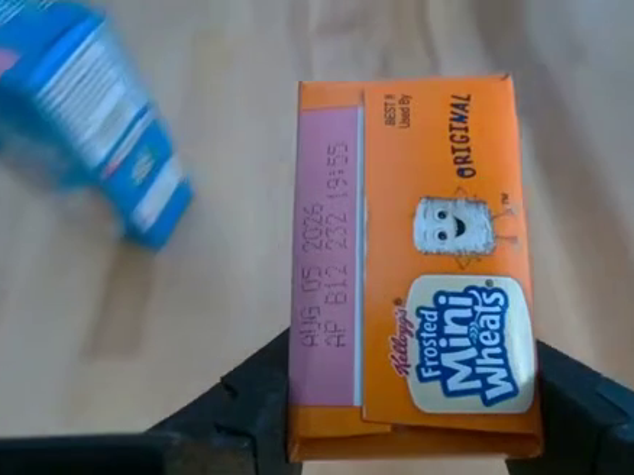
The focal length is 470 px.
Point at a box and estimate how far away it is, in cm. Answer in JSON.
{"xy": [411, 370], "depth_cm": 7.7}
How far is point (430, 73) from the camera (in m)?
0.322
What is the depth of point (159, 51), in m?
0.335
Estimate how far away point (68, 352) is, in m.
0.240
